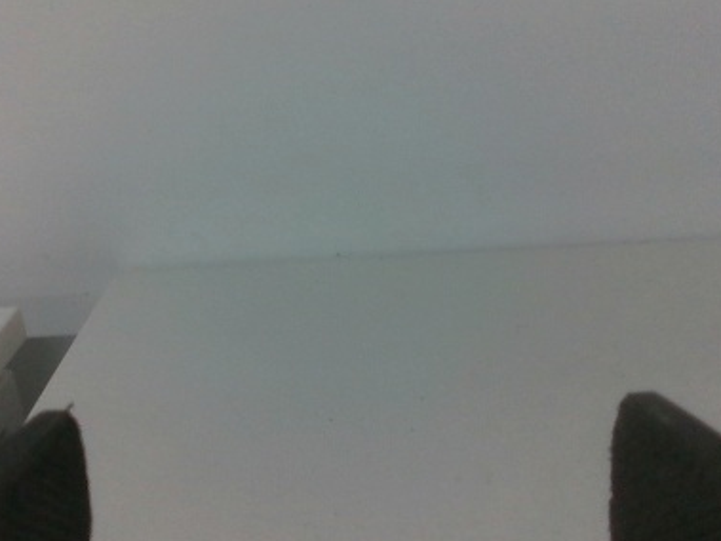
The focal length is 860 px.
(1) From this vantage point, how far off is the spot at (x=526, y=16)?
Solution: 0.574 m.
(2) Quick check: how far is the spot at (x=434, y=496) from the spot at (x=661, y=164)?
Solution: 0.333 m.
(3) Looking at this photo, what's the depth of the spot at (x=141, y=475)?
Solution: 0.435 m.
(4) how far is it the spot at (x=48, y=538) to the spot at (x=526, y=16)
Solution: 0.532 m.
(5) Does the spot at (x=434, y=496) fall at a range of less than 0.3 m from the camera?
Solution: No.
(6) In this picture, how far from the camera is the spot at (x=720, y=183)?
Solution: 0.625 m.
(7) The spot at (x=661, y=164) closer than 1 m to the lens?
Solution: Yes.
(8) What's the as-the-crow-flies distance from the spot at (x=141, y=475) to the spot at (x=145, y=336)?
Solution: 0.151 m.
